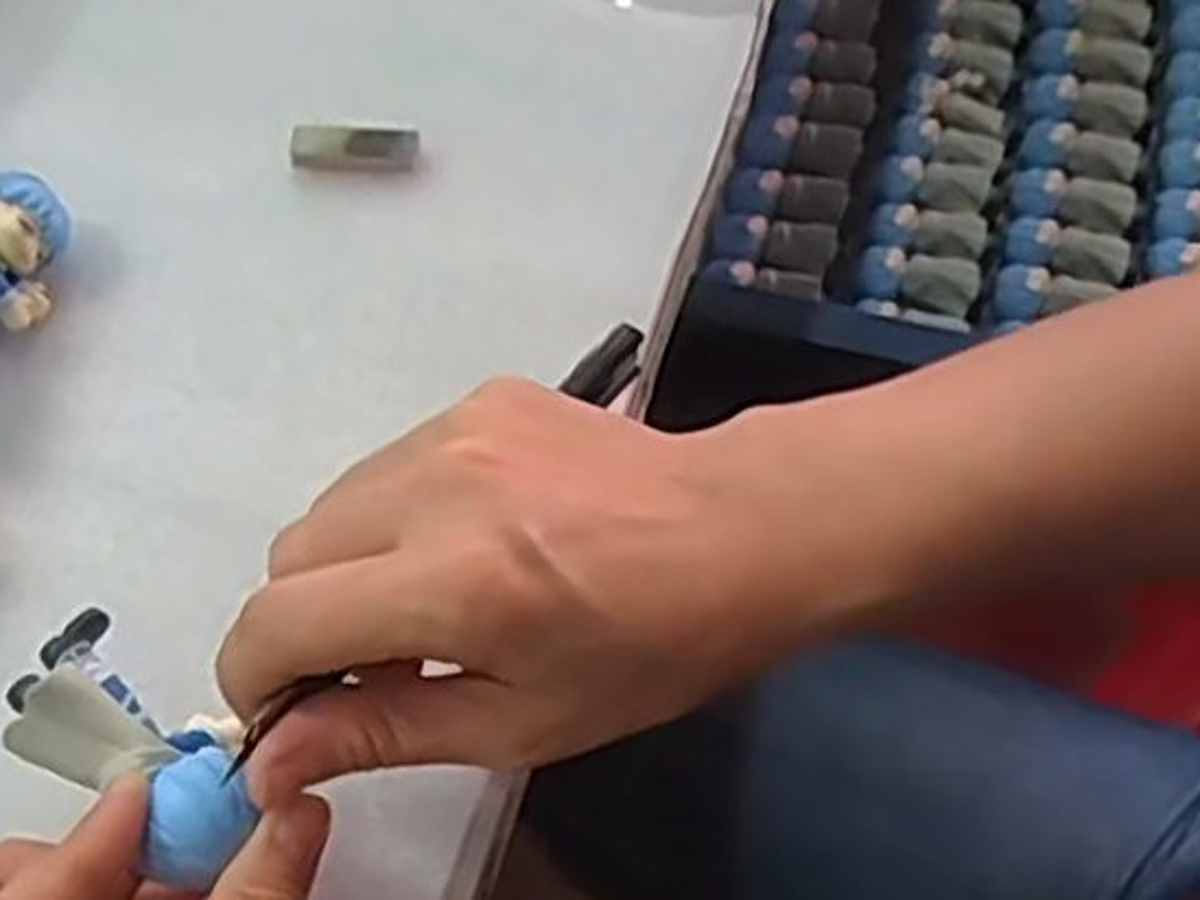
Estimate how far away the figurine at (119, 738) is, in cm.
29.1
